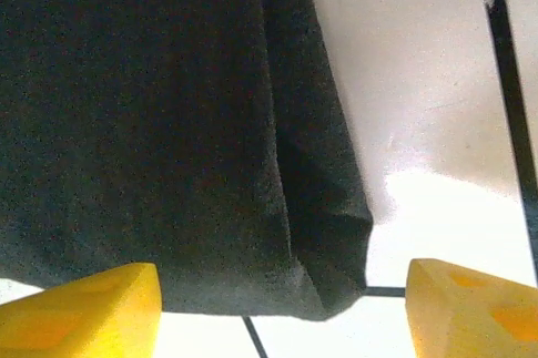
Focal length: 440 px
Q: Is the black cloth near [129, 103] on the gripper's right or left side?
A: left
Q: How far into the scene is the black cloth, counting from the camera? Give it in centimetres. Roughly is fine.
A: 13 cm
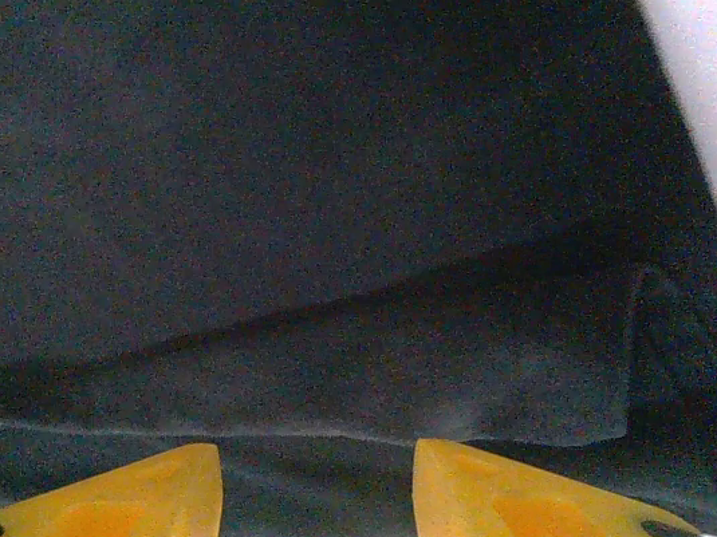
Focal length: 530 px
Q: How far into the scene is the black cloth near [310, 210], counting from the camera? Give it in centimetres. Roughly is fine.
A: 15 cm
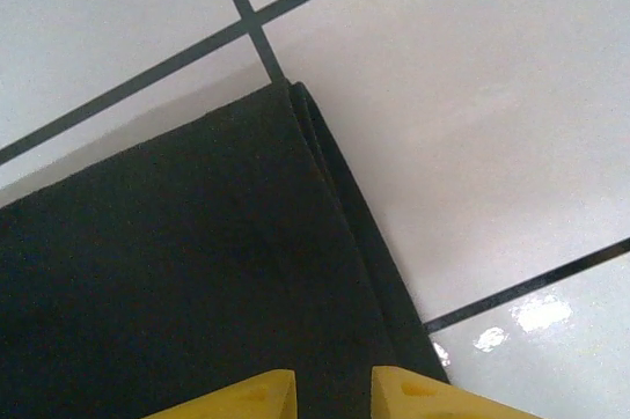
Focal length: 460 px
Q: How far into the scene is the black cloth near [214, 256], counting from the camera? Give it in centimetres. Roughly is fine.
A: 14 cm
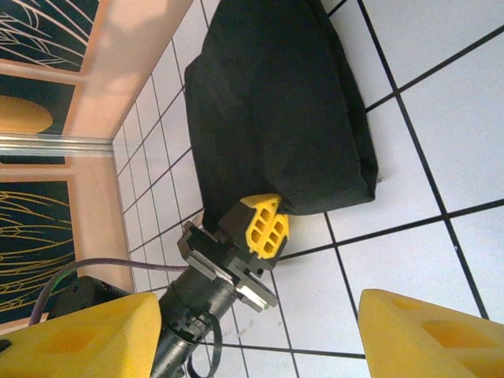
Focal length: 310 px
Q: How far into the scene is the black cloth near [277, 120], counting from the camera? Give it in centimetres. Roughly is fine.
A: 29 cm
